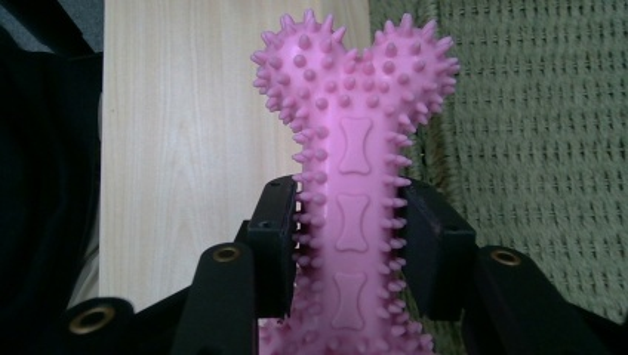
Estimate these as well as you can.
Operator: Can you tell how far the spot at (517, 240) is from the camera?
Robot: 25.1 centimetres.
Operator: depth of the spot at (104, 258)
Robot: 25.5 centimetres.
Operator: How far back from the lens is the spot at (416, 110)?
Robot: 8.1 centimetres.
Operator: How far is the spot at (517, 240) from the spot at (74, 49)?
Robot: 65.6 centimetres.
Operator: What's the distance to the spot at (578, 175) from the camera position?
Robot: 26.0 centimetres.
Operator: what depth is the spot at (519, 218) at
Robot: 25.4 centimetres.
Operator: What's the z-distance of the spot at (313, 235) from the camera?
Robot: 7.8 centimetres.
